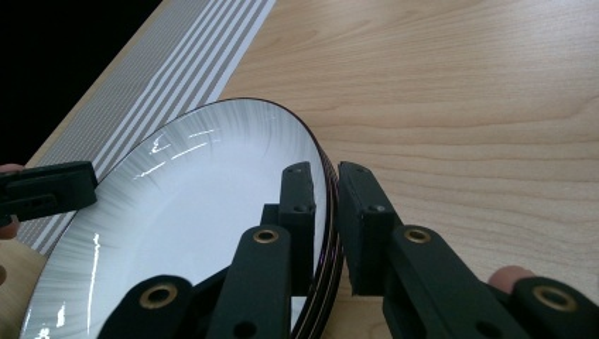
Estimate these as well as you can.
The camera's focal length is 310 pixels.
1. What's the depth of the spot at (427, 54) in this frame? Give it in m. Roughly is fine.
0.20 metres
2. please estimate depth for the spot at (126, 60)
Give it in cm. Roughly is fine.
49 centimetres
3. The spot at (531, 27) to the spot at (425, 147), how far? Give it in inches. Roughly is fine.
4 inches
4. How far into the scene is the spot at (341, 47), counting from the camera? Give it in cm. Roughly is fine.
25 centimetres
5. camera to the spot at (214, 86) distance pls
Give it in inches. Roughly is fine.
12 inches
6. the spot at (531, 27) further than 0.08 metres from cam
yes
